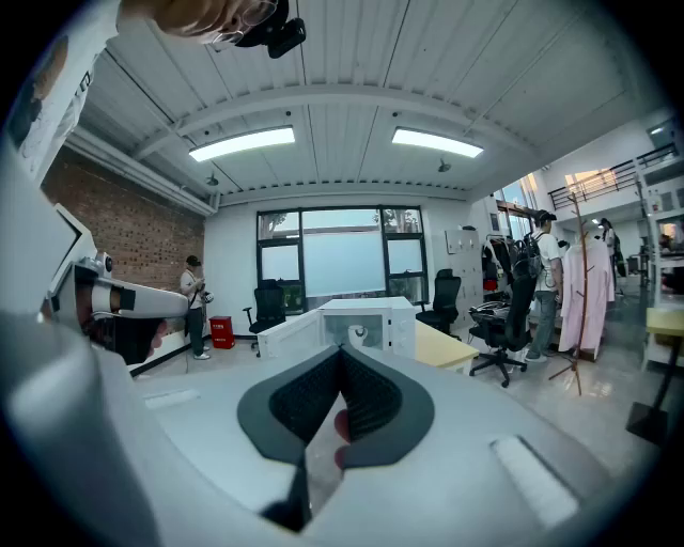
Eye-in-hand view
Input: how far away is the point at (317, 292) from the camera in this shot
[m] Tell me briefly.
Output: 3.18 m, roughly.
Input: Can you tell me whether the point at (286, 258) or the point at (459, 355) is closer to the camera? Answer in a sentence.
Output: The point at (459, 355) is nearer the lens.
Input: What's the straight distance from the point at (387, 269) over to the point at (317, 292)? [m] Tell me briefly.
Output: approx 1.47 m
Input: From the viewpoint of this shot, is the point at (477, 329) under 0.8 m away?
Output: No
